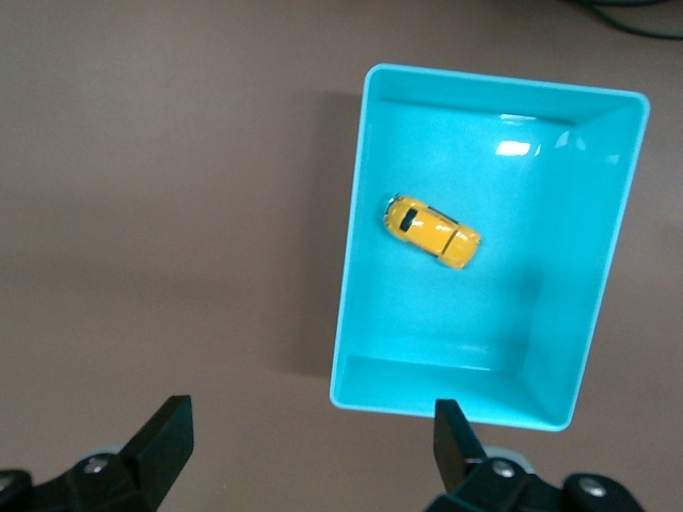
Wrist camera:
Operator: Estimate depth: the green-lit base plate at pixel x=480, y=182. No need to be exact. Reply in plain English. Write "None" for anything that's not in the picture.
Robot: None
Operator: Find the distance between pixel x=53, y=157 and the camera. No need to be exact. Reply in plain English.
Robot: From the viewpoint of this photo, pixel x=53, y=157 is 0.47 meters away.
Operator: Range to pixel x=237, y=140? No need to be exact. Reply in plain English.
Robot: The distance from the camera to pixel x=237, y=140 comes out to 0.46 meters.
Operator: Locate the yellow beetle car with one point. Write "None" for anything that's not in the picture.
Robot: x=430, y=232
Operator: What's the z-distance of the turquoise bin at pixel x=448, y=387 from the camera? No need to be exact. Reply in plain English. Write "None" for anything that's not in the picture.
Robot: From the viewpoint of this photo, the turquoise bin at pixel x=448, y=387 is 0.46 meters away.
